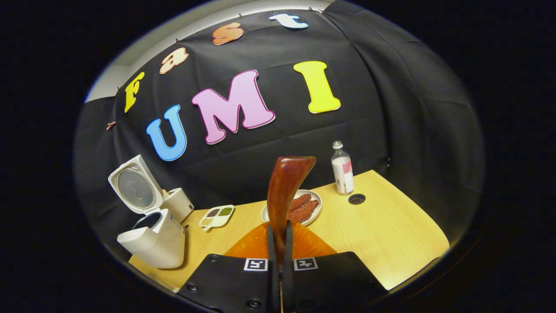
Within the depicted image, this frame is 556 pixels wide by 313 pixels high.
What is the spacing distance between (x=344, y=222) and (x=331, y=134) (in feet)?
1.47

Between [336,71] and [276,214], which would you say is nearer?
[276,214]

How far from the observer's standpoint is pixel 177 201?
551 millimetres

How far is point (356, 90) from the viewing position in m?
0.54

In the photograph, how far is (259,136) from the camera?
2.023ft

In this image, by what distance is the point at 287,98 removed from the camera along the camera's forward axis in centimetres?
56.3

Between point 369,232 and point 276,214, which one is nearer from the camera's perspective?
point 276,214

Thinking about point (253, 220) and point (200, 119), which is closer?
point (253, 220)

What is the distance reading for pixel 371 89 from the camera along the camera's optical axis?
529 mm

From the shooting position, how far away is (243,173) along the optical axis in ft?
2.20

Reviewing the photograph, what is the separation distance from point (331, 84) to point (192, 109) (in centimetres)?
70.1

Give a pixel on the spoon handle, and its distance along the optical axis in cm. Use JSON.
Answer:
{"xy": [284, 191], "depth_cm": 10.3}

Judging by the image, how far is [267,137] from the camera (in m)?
0.62

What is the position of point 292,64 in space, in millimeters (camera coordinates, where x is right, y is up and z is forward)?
(62, 512, 511)

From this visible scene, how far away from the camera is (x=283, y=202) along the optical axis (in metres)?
0.10

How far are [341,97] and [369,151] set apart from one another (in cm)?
34.6

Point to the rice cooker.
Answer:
(152, 237)

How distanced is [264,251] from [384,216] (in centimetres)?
34.0

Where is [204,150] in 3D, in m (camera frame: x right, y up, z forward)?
(-0.378, 0.055, 0.636)
